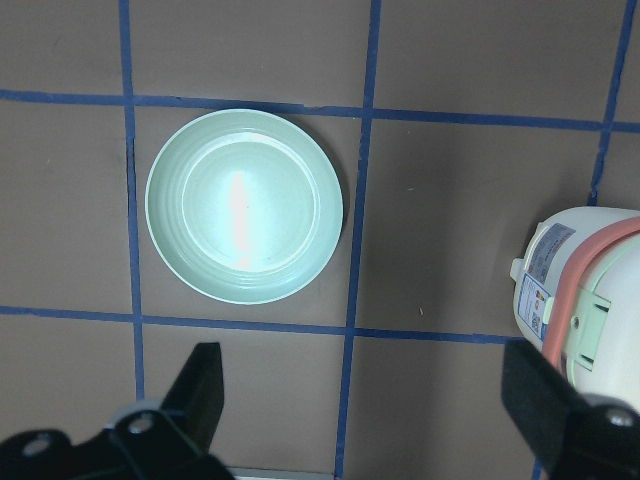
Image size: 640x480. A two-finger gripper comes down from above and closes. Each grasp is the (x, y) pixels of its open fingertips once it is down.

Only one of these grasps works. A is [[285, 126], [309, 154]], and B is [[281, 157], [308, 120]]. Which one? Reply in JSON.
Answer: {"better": "B", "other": "too_narrow"}

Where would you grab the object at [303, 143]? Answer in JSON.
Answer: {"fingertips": [[276, 155], [306, 117]]}

